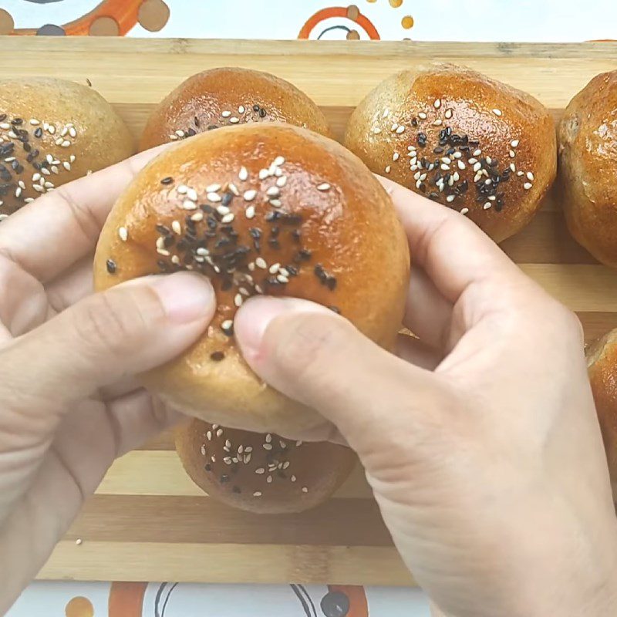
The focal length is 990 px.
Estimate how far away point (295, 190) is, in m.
0.273
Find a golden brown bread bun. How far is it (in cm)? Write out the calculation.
Pixel: (258, 248)
Edges: (145, 382), (353, 156)
Size in pixels = sqrt((353 - 145)^2 + (382 - 156)^2) = 307 px
True size ≈ 8.6 cm
Distance from the camera = focal length * true size / size in pixels = 990 * 8.6 / 307 = 27.7 cm
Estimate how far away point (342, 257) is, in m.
0.273
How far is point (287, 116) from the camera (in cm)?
39.1
